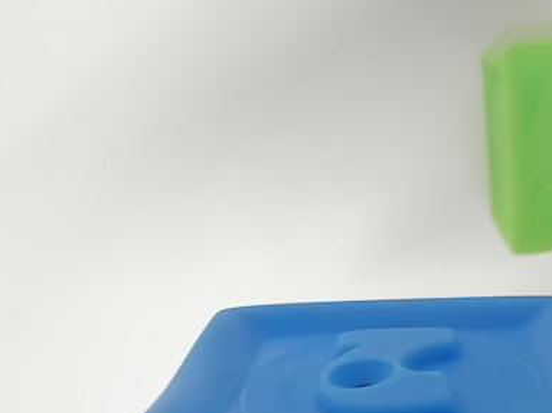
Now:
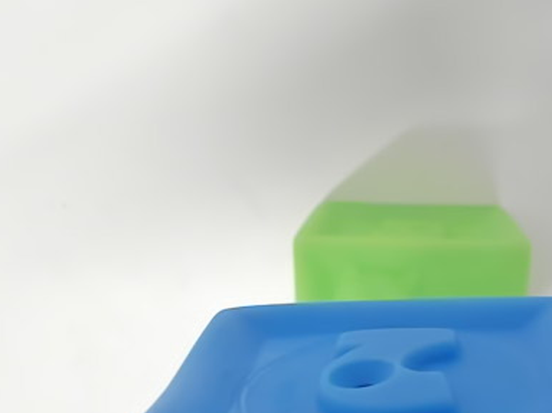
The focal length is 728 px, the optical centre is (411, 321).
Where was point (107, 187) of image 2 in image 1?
[287, 68]
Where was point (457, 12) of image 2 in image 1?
out of view
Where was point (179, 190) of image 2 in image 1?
[352, 62]
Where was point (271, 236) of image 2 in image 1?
[438, 95]
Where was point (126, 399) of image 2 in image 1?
[315, 271]
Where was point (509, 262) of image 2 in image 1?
out of view
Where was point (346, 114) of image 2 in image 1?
out of view
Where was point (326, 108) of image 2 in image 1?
out of view
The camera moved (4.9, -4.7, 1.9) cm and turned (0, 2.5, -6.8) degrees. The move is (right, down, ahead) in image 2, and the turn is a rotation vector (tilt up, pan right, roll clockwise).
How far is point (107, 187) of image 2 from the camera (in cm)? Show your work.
In image 1: (287, 68)
Lens distortion: small
Without the rotation = (287, 68) rotated by (0, -2.5, 6.8) degrees = (285, 51)
Disparity in x = 285 - 107 = 178 px
Pixels from centre = 285 - 411 = -126 px
Depth = (focal length · move right - pixels from centre · move ahead) / disparity = (728 · 4.9 - (-126) · 1.9) / 178 = (3567.2 - (-239.4)) / 178 = 3806.6 / 178 = 21.4 cm
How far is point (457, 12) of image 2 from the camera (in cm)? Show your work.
In image 1: out of view, so can't triangulate
Depth by eye ≈ 20.0 cm
